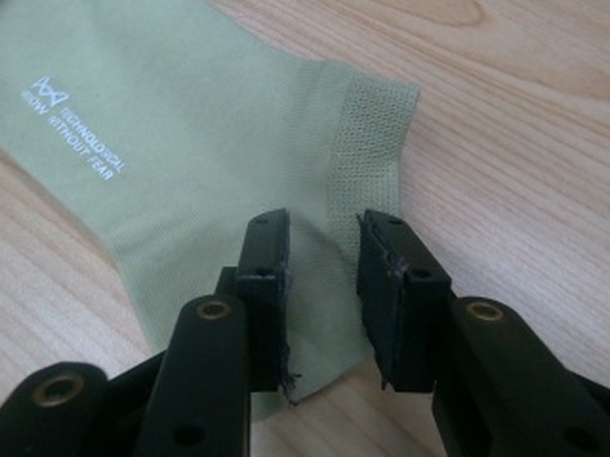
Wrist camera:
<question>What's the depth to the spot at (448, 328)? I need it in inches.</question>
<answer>Roughly 2.8 in.</answer>
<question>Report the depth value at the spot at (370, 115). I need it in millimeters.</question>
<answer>Maybe 103 mm.</answer>
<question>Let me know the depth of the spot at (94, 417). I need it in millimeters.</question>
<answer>Its depth is about 52 mm.</answer>
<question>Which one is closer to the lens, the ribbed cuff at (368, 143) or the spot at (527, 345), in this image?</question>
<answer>The spot at (527, 345) is closer.</answer>
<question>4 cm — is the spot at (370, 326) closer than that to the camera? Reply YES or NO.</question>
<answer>NO.</answer>
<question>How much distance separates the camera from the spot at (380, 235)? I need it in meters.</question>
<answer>That's 0.088 m.</answer>
